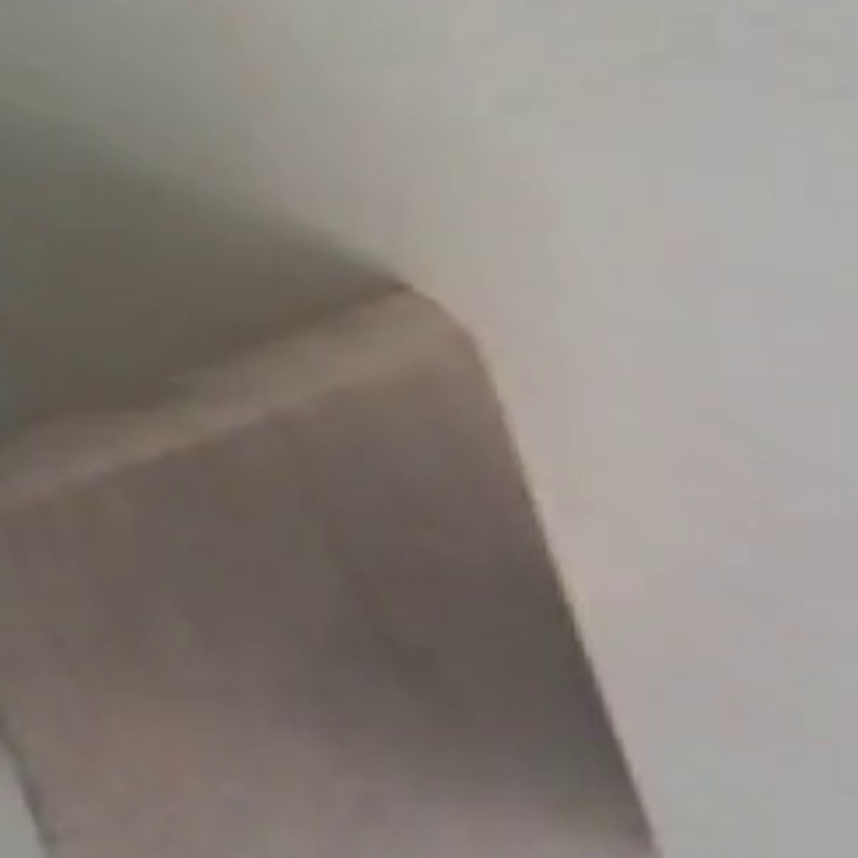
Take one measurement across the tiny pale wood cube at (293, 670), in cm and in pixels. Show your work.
True span ≈ 3.8 cm
Edge pixels: (23, 768), (554, 576)
Apparent span = √((554 − 23)² + (768 − 576)²) = 565 px
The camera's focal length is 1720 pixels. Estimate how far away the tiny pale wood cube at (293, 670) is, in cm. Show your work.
Depth = focal length × true span / apparent span = 1720 × 3.8 / 565 = 11.6 cm
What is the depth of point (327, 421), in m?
0.12
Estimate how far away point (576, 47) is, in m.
0.15
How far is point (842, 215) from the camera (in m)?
0.16
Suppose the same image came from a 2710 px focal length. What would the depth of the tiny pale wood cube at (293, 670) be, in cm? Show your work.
Depth = focal length × true span / apparent span = 2710 × 3.8 / 565 = 18.2 cm
